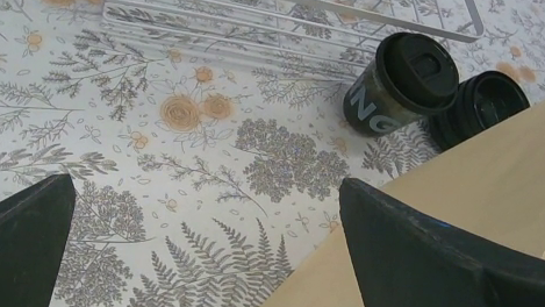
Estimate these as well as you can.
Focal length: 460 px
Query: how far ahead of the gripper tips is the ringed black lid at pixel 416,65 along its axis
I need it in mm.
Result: ~246 mm
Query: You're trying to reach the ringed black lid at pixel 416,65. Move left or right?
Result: right
